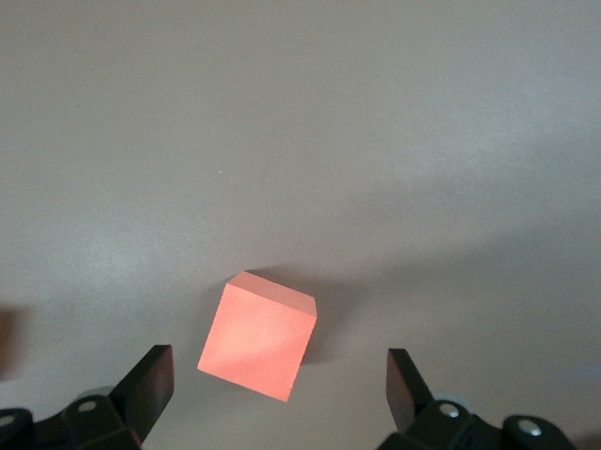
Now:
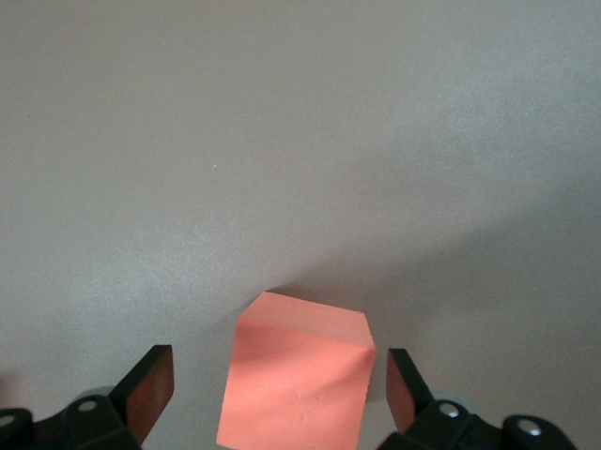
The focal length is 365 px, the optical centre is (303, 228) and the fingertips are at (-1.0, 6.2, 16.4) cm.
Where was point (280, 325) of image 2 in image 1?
[254, 294]
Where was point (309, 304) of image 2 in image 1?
[275, 284]
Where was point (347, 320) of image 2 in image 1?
[302, 299]
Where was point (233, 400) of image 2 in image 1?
[213, 342]
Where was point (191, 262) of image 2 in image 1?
[190, 241]
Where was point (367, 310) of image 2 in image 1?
[317, 296]
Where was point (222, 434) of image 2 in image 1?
[202, 363]
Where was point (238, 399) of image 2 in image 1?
[217, 342]
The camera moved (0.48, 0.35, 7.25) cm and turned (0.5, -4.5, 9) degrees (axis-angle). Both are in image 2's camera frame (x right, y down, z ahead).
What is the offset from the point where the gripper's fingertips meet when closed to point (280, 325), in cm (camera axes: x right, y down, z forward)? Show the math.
Match in image 1: (254, 294)
Lens distortion: small
Corrected for the turn = (254, 294) rotated by (-0.5, 4.5, -9) degrees = (294, 301)
Disparity in y = 301 - 325 = -24 px
Pixels from centre = 301 - 228 = 73 px
Depth = (focal length * move down - pixels from centre * move ahead) / disparity = (365 * 0.35 - 73 * 7.25) / (-24) = (127.75 - 529.25) / (-24) = -401.5 / (-24) = 16.7 cm
Right of the camera = (x - centre x) * depth / focal length = (280 - 303) * 16.7 / 365 = -1.1 cm
Down from the camera = (y - centre y) * depth / focal length = (325 - 228) * 16.7 / 365 = 4.4 cm
Offset = (right, down, depth) - fingertips = (-1.1, 4.4, 16.7) - (-1.0, 6.2, 16.4) = (-0.1, -1.8, 0.3) cm
Is that point where the fingertips would close? maybe
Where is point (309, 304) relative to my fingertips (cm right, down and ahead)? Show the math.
Match in image 1: (275, 284)
Lens distortion: small, but the shift is too small to rely on once the turn is undone
Depth by eye ~ 21.2 cm
Right of the camera = (x - centre x) * depth / focal length = (309 - 303) * 21.2 / 365 = 0.3 cm
Down from the camera = (y - centre y) * depth / focal length = (304 - 228) * 21.2 / 365 = 4.4 cm
Offset = (right, down, depth) - fingertips = (0.3, 4.4, 21.2) - (-1.0, 6.2, 16.4) = (1.3, -1.8, 4.8) cm
Is that point where the fingertips would close? no
